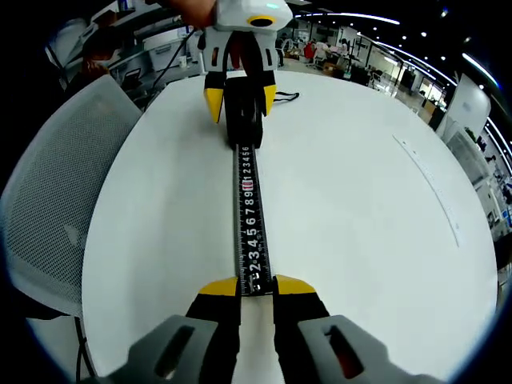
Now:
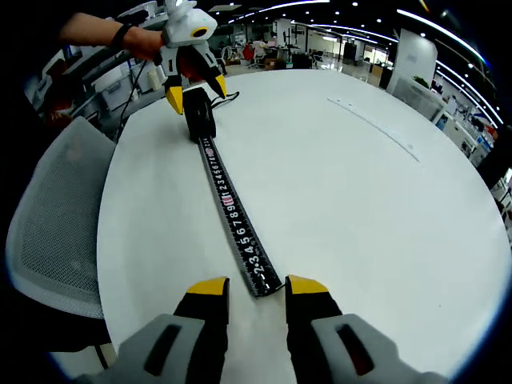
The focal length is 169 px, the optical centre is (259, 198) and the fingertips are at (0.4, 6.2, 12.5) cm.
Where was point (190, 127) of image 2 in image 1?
[229, 127]
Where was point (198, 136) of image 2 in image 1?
[235, 142]
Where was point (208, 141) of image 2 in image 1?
[248, 150]
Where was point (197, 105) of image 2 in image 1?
[241, 104]
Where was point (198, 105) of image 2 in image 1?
[243, 104]
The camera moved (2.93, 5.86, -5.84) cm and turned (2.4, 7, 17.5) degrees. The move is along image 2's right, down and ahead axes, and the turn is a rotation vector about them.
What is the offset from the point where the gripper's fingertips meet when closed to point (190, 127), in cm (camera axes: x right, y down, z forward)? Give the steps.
In image 1: (229, 127)
Lens distortion: too large to triangulate
Depth by eye ≈ 25.8 cm
Right of the camera ≈ -11.8 cm
Down from the camera ≈ -12.2 cm
From the fingertips = (right, down, depth) - fingertips = (-11.8, -12.2, 25.8) - (0.4, 6.2, 12.5) = (-12.2, -18.4, 13.3) cm
If I closed now, would that point be between the fingertips? no
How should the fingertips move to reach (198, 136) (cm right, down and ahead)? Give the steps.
In image 1: (235, 142)
Lens distortion: too large to triangulate
Depth by eye ≈ 26.2 cm
Right of the camera ≈ -10.4 cm
Down from the camera ≈ -10.6 cm
From the fingertips = (right, down, depth) - fingertips = (-10.4, -10.6, 26.2) - (0.4, 6.2, 12.5) = (-10.8, -16.8, 13.7) cm
If I closed now, would that point be between the fingertips? no
